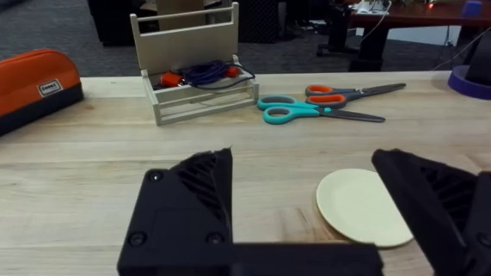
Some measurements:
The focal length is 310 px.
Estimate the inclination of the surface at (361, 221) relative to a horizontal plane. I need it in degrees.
1°
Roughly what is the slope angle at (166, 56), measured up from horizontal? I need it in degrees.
82°
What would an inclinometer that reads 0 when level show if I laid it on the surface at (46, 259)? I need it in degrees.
0°
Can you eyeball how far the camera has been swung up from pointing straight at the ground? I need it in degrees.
53°
